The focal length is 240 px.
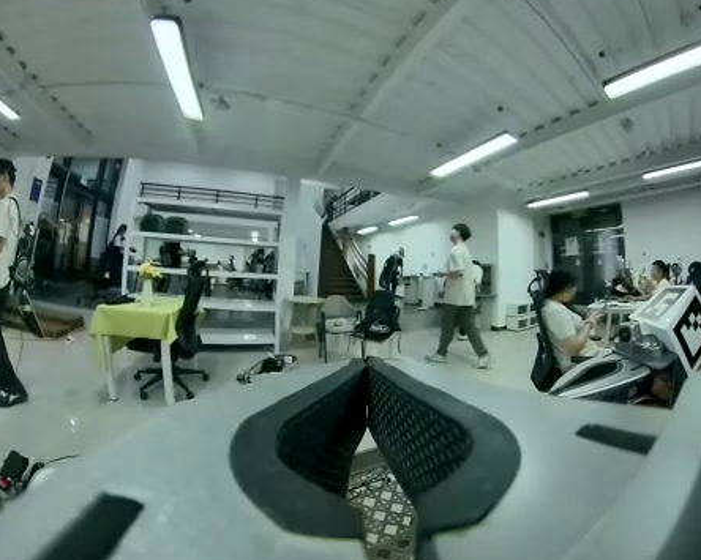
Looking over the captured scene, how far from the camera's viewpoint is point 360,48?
1.341 meters

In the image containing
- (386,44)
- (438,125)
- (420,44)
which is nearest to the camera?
(420,44)

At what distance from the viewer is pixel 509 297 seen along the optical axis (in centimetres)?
414.0

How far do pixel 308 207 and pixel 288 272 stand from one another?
9.119 feet

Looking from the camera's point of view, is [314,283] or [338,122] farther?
[314,283]

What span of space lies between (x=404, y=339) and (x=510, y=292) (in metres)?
2.354

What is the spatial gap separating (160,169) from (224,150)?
18.371 ft

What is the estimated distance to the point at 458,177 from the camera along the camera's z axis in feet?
12.362

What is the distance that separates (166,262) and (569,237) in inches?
319.39

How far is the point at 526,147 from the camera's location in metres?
2.272

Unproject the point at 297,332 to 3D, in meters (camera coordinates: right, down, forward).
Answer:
(-0.719, 0.721, 3.254)

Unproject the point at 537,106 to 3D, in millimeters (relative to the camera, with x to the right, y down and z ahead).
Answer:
(1965, -1741, 1674)

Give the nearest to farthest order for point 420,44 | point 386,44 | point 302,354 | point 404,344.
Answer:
point 420,44
point 386,44
point 302,354
point 404,344

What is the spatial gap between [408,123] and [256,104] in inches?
68.61

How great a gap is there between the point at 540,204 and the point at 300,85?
4766mm

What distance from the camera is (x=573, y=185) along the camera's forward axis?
3.088m

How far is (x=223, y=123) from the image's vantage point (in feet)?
7.810

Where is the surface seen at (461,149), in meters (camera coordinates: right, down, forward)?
(1.572, -1.807, 2.834)

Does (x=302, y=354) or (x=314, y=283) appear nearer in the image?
(x=302, y=354)

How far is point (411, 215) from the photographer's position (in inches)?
204.23

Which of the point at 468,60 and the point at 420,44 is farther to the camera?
the point at 468,60

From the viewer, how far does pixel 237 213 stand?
295.1 cm

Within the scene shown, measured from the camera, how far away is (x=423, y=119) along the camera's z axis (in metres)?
2.238
